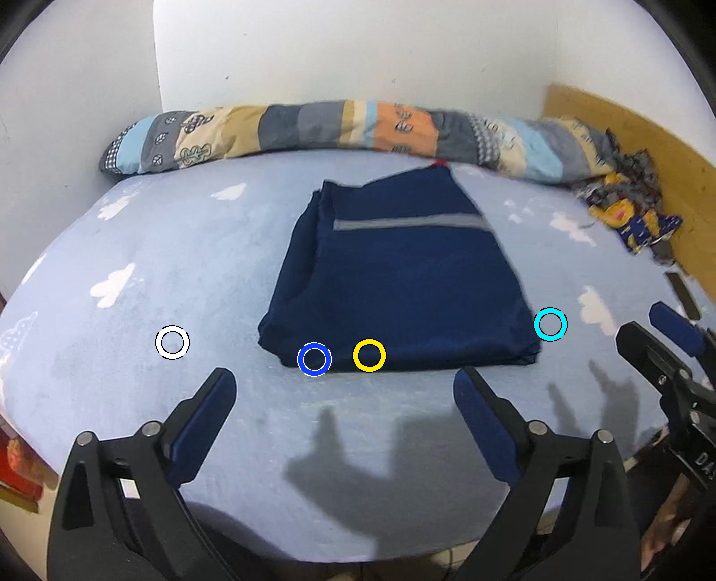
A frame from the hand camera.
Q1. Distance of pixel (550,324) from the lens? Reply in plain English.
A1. Relative to the camera, pixel (550,324) sits at a depth of 0.254 metres.

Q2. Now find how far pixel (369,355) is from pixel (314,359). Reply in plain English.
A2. The direct distance between pixel (314,359) and pixel (369,355) works out to 0.042 metres.

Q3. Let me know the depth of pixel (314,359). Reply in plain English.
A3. Pixel (314,359) is at a depth of 0.204 metres.

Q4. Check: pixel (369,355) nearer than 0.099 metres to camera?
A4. No.

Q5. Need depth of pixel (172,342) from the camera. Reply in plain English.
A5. The camera sees pixel (172,342) at a depth of 0.234 metres.

